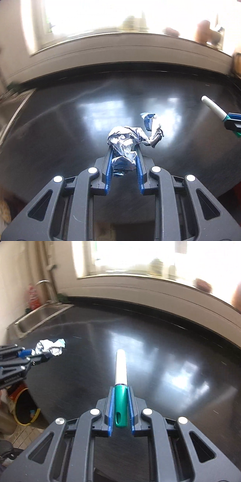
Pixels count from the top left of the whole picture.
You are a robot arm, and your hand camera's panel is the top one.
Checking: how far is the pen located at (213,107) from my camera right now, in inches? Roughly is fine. around 5 inches
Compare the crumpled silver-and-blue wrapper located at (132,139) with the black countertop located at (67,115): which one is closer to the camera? the crumpled silver-and-blue wrapper
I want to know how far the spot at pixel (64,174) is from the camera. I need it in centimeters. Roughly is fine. around 19 centimeters
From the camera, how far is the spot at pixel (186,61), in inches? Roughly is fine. around 16 inches
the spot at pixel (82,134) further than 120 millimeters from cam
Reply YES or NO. YES
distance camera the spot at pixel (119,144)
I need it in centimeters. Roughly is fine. around 11 centimeters
